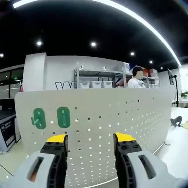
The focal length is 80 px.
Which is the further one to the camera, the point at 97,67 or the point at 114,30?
the point at 97,67

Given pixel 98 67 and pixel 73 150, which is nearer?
pixel 73 150

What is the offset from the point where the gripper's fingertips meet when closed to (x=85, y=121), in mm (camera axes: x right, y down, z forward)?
(-7, 4, 46)

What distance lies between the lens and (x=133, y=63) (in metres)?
3.785

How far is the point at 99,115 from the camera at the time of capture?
17.9 centimetres

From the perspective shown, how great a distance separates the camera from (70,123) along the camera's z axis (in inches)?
6.22

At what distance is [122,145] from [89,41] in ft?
9.355

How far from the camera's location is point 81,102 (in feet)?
0.546

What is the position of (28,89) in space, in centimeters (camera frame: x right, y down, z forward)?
(-184.0, -15.2, 181.4)

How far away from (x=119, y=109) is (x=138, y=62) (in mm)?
4507

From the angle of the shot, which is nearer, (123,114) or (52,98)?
(52,98)

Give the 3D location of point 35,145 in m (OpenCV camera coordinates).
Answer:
(-0.133, 0.118, 0.125)

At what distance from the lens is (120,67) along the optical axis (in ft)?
9.198

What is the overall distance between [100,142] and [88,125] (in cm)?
6.1

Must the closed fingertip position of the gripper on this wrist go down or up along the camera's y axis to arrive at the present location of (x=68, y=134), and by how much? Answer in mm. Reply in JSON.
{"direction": "down", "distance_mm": 32}

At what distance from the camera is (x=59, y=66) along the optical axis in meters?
2.437

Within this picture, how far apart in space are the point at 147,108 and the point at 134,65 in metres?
4.255

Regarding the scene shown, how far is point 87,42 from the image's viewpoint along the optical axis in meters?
2.330

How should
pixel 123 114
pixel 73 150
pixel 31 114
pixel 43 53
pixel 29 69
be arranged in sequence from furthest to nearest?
1. pixel 43 53
2. pixel 29 69
3. pixel 123 114
4. pixel 73 150
5. pixel 31 114

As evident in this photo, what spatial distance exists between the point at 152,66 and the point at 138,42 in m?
2.644

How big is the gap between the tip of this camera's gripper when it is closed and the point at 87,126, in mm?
50

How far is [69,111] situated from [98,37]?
2.713 m

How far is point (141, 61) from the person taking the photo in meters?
3.598

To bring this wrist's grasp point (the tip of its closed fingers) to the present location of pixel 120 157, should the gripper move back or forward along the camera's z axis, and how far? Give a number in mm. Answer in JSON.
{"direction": "back", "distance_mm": 65}

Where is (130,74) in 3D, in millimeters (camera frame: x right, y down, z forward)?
(1327, -700, 2734)

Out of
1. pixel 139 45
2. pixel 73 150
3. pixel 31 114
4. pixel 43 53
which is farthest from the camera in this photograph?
pixel 139 45

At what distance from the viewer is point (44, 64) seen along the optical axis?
209.9 centimetres
